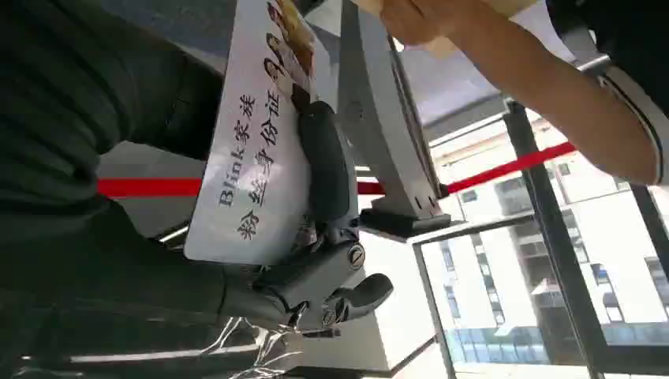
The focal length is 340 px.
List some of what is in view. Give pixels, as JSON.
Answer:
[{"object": "card", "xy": [253, 158]}]

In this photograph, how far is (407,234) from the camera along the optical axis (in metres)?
1.14

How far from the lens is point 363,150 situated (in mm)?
1432
